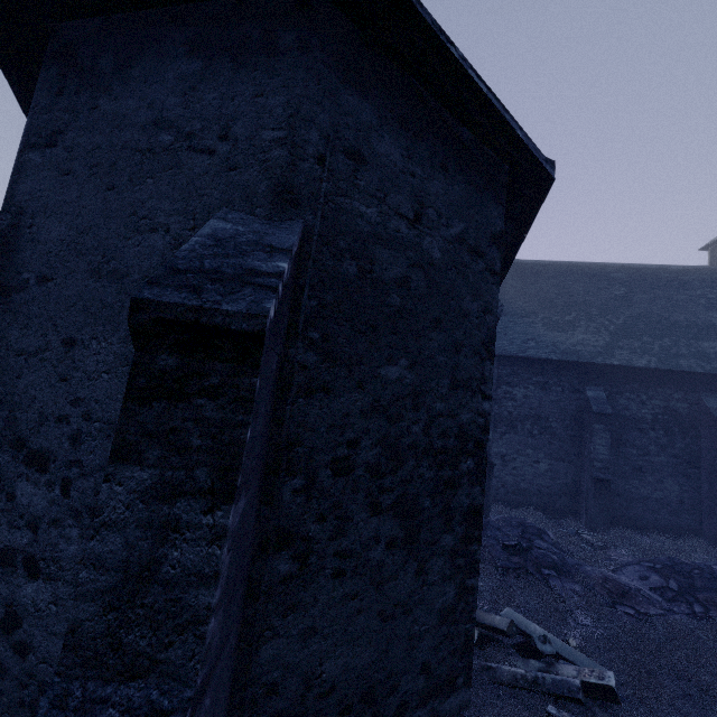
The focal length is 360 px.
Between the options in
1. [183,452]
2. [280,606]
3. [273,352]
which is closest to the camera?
[183,452]

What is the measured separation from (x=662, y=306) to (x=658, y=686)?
17.8 metres

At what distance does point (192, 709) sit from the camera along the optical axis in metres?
1.59

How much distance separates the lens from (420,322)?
12.9 feet

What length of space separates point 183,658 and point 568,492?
56.3 ft

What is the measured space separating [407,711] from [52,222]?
5.91 m

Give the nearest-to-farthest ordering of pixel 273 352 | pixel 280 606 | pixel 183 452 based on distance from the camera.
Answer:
pixel 183 452, pixel 273 352, pixel 280 606

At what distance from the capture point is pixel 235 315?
182 centimetres

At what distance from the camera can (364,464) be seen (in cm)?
339

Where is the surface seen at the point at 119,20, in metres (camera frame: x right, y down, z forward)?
(-2.46, -3.47, 3.68)

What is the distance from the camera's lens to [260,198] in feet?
9.75

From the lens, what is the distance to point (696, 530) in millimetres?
14047

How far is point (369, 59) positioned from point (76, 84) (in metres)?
2.98

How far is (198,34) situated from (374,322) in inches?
127

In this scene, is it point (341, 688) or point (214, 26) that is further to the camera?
point (214, 26)

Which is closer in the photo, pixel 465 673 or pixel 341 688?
pixel 341 688

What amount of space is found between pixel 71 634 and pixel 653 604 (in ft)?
35.7

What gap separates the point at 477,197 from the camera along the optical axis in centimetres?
468

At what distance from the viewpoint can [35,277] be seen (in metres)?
3.33

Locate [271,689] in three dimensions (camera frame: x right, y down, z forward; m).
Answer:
(-0.67, 2.54, 2.76)

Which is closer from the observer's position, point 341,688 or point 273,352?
point 273,352

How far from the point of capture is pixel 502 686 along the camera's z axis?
483 cm

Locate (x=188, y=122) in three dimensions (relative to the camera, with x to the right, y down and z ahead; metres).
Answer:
(-1.55, -2.15, 3.27)
